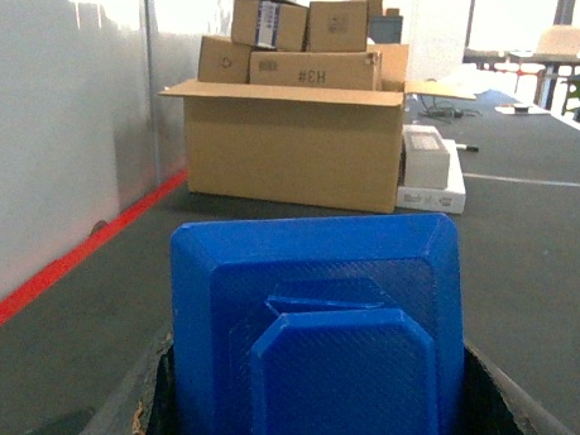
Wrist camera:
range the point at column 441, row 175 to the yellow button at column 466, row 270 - not found
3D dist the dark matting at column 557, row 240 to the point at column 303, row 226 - 1043 millimeters
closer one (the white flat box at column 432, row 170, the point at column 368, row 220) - the point at column 368, row 220
